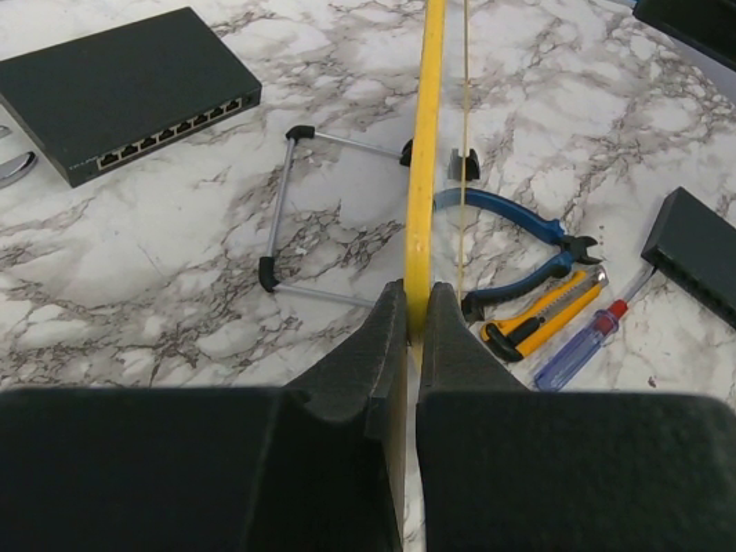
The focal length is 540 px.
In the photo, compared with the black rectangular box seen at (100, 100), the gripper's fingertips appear lower.
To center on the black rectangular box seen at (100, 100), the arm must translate left.
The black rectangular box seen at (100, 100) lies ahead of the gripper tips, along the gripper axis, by 9.5 in.
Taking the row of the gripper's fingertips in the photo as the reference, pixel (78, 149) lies above it.
